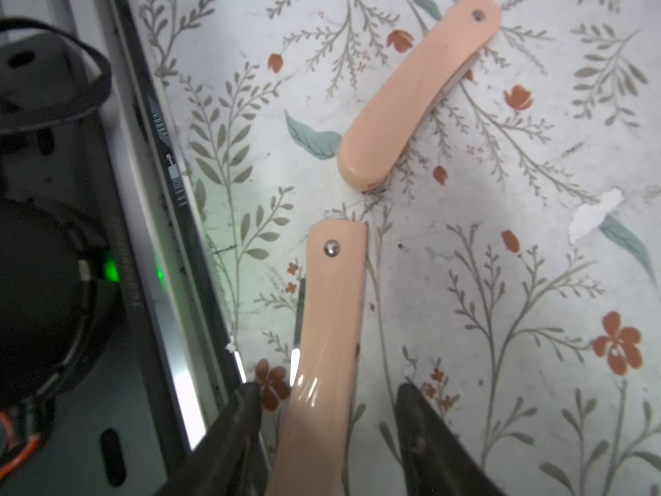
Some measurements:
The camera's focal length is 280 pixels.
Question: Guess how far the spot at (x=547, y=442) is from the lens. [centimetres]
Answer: 9.8 cm

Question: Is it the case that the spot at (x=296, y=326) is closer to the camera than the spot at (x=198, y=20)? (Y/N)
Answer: Y

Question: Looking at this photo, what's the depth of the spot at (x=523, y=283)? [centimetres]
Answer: 10.7 cm

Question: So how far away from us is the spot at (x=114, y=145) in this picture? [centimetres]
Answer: 11.3 cm

